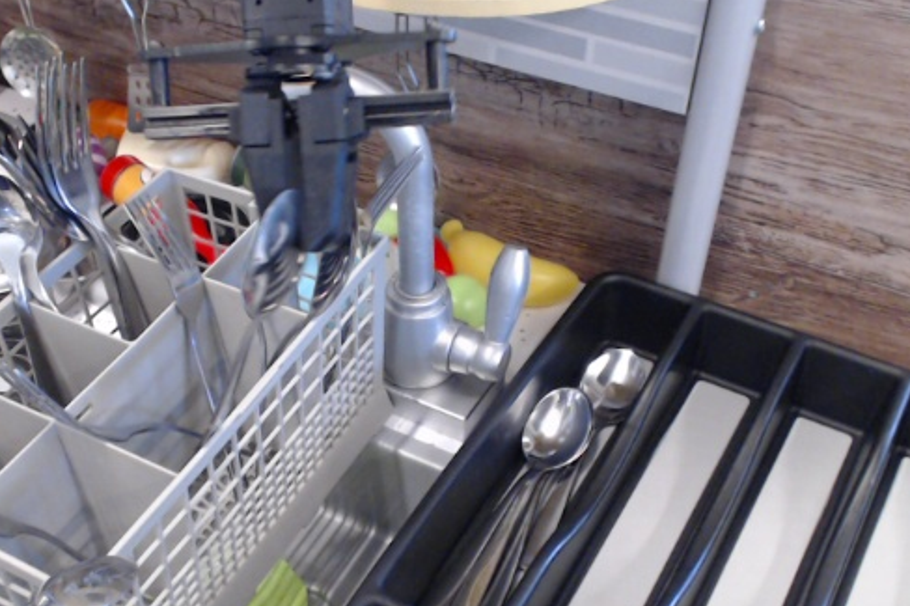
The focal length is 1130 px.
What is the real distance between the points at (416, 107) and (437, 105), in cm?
0.7
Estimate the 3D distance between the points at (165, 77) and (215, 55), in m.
0.021
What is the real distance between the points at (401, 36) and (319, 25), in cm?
2.6
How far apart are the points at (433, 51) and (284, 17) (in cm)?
4.7
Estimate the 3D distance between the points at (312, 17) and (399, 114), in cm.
4.0
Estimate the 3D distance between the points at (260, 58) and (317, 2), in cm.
3.4
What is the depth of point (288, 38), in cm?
35.0
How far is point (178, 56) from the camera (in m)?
0.361
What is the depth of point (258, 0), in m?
0.351
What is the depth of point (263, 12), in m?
0.352
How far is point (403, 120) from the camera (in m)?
0.360
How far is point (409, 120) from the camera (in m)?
0.360
